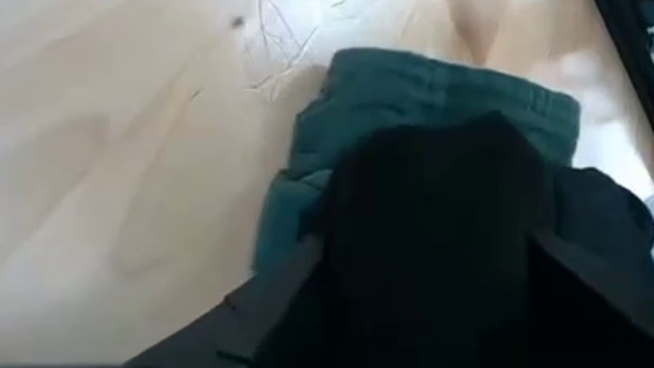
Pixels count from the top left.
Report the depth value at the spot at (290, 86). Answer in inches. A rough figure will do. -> 6 inches from the camera.
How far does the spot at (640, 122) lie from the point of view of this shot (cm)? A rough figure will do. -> Approximately 42 centimeters.
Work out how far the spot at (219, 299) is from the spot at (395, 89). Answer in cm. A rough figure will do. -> That's roughly 7 centimeters.
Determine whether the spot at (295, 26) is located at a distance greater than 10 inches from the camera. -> No
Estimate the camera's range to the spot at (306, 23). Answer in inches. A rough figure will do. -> Approximately 6 inches.
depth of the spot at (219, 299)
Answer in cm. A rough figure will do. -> Approximately 12 centimeters.
